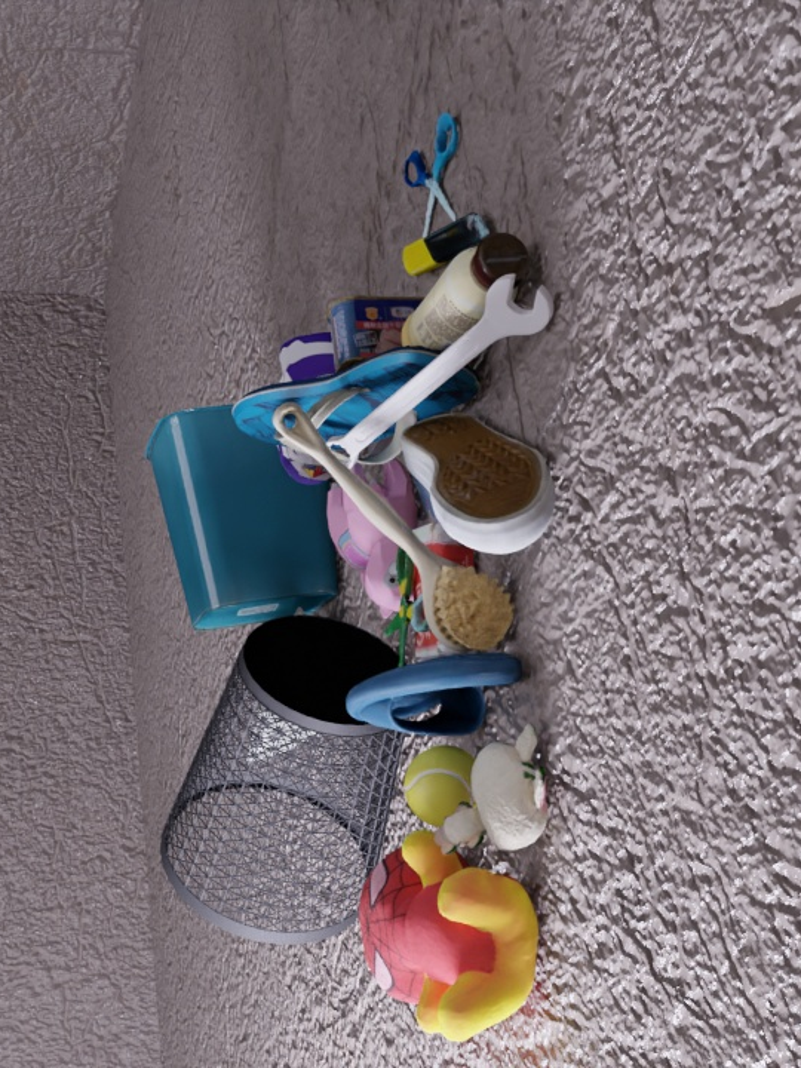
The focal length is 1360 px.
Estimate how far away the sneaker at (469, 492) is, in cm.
101.7
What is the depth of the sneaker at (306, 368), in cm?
133.0
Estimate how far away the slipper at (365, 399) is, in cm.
117.7
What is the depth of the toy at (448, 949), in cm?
105.0
